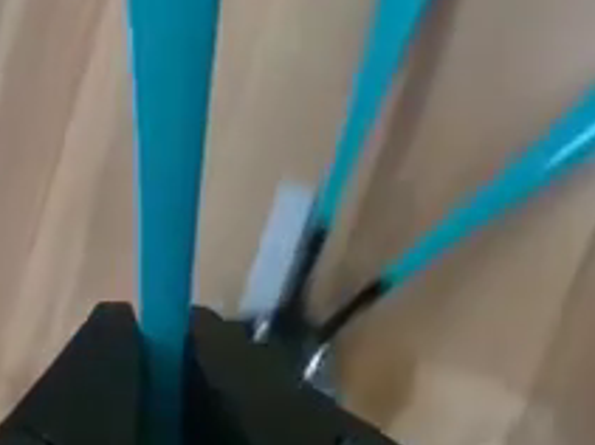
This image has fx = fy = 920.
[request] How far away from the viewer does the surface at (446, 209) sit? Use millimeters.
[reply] 231 millimeters
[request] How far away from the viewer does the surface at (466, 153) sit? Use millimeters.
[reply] 229 millimeters
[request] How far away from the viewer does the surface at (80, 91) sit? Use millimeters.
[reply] 245 millimeters
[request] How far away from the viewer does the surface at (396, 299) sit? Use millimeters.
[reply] 235 millimeters
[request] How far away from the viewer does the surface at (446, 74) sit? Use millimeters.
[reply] 229 millimeters
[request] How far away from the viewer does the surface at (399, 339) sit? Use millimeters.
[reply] 236 millimeters
